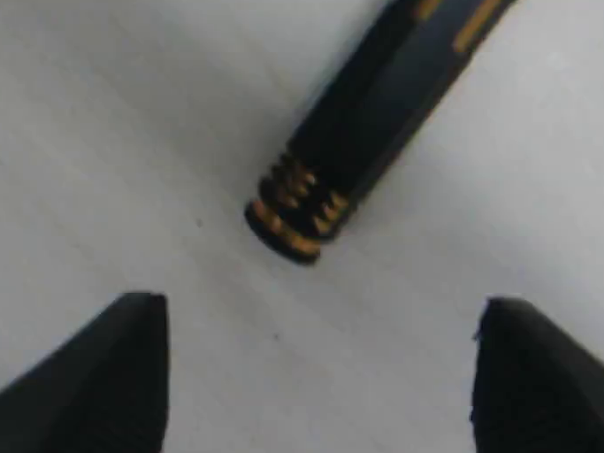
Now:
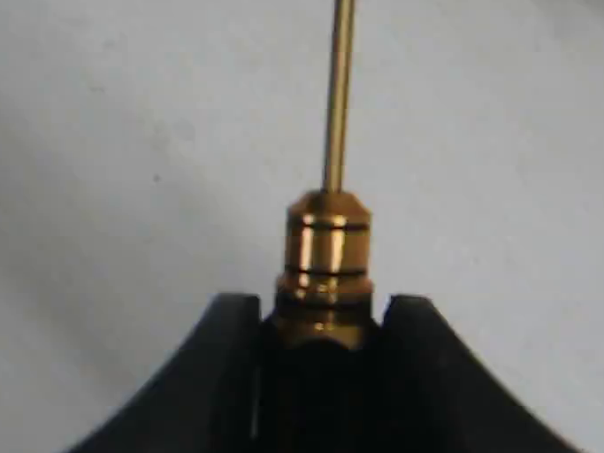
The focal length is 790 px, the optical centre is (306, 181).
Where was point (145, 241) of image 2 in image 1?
out of view
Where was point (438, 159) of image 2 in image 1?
out of view
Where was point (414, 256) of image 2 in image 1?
out of view
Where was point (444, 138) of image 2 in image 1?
out of view
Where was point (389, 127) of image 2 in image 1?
out of view
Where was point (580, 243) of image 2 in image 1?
out of view
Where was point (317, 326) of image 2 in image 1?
on the gripper
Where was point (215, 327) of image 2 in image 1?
on the gripper
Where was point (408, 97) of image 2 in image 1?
out of view
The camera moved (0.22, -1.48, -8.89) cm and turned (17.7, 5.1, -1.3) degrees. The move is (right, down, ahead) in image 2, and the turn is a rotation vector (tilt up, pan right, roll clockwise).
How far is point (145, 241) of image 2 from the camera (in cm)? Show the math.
Match in image 1: out of view, so can't triangulate
Depth ~ 24.0 cm
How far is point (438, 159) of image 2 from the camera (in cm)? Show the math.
Match in image 1: out of view, so can't triangulate
Depth ~ 24.7 cm
